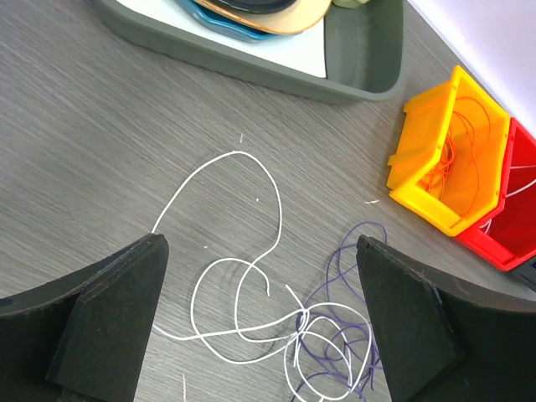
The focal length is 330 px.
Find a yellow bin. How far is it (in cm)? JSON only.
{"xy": [475, 136], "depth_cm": 46.7}
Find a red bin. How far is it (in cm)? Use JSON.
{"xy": [501, 238], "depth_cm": 49.3}
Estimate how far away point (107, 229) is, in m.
0.28
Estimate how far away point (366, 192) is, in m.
0.41
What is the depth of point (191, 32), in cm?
29.6
